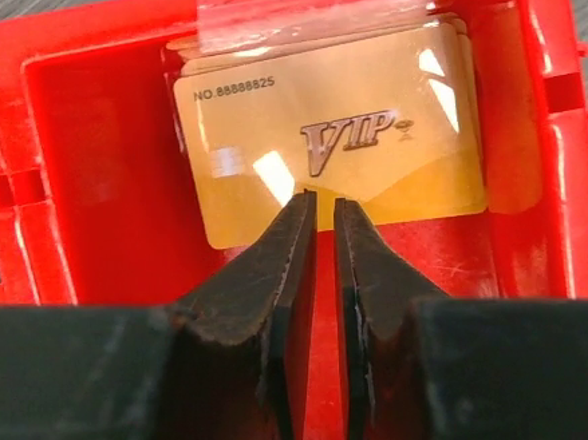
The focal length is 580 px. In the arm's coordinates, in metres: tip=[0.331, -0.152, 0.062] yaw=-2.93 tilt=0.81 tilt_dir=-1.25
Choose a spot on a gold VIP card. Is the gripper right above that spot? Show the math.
Gold VIP card: pixel (342, 119)
Going straight down, the gripper lands at: (338, 183)
Error right in the image ≈ 0.003 m
Error up in the image ≈ 0.023 m
Image right, in the arm's axes = (cos(yaw), sin(yaw)) = (cos(-2.93), sin(-2.93)) = (-0.978, -0.210)
Image up, in the arm's axes = (-sin(yaw), cos(yaw)) = (0.210, -0.978)
Move = error right × image right + error up × image up = 0.003 × (-0.978, -0.210) + 0.023 × (0.210, -0.978) = (0.002, -0.023) m
Target = tip + move = (0.331, -0.152) + (0.002, -0.023) = (0.333, -0.175) m
Length of the move = √(0.002² + (-0.023)²) = 0.023 m
Lined up (within 0.02 m)? 0.023 ≥ 0.02, so no
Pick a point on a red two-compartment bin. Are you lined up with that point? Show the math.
Red two-compartment bin: pixel (50, 82)
Going straight down, the gripper lands at: (338, 183)
Error right in the image ≈ -0.056 m
Error up in the image ≈ 0.031 m
Image right, in the arm's axes = (cos(yaw), sin(yaw)) = (cos(-2.93), sin(-2.93)) = (-0.978, -0.210)
Image up, in the arm's axes = (-sin(yaw), cos(yaw)) = (0.210, -0.978)
Move = error right × image right + error up × image up = -0.056 × (-0.978, -0.210) + 0.031 × (0.210, -0.978) = (0.061, -0.019) m
Target = tip + move = (0.331, -0.152) + (0.061, -0.019) = (0.392, -0.171) m
Length of the move = √(0.061² + (-0.019)²) = 0.064 m
Lined up (within 0.02 m)? 0.064 ≥ 0.02, so no
